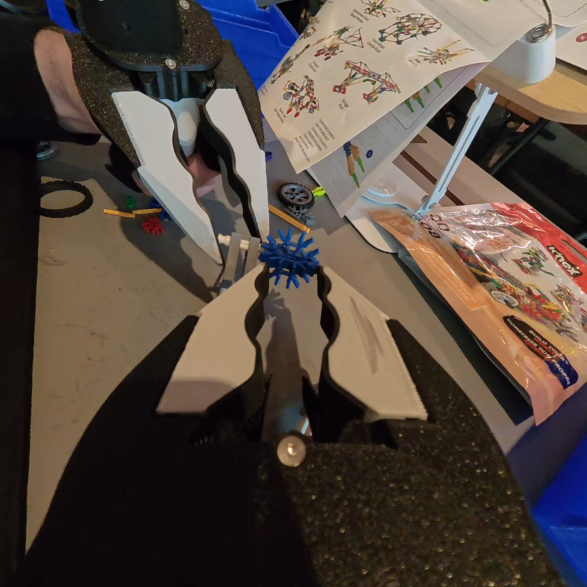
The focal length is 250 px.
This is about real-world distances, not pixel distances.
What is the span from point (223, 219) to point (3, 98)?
0.566 feet

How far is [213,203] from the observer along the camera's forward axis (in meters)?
0.268

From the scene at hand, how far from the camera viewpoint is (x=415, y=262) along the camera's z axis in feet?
0.901

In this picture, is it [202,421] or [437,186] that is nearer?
[202,421]

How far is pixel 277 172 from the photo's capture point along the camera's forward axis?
329 millimetres

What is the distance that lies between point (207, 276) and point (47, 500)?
15.6 centimetres

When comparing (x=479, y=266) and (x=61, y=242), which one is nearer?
(x=61, y=242)

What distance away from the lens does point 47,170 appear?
0.243 meters

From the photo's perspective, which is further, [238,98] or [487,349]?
[487,349]

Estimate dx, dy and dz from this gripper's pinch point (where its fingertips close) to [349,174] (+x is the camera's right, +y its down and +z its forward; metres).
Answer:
(0.054, -0.102, 0.089)

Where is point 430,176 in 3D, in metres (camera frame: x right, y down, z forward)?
(0.234, -0.199, 0.421)

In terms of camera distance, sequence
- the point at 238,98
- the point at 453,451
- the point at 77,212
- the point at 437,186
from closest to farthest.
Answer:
the point at 453,451, the point at 238,98, the point at 77,212, the point at 437,186

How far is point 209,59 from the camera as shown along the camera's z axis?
146 millimetres

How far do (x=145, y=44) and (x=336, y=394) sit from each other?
0.198 meters

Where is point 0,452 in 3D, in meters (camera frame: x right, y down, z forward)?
(-0.141, 0.076, 0.118)

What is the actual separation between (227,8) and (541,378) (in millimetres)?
687

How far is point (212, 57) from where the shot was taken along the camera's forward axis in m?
0.147

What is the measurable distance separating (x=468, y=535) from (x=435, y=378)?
37 millimetres

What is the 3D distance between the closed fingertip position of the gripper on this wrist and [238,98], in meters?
0.114

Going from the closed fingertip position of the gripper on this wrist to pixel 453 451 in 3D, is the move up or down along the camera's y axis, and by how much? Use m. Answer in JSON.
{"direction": "down", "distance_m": 0.050}

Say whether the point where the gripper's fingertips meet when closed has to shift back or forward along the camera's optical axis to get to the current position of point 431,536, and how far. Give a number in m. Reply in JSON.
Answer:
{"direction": "back", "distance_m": 0.112}

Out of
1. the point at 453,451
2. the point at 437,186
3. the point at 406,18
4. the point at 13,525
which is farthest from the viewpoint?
the point at 437,186

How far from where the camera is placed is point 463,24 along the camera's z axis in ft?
0.560

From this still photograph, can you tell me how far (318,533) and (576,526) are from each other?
18.1cm

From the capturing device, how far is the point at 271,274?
145mm

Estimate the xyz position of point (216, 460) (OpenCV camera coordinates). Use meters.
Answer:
(-0.016, 0.034, 0.050)

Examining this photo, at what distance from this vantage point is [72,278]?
0.187 m
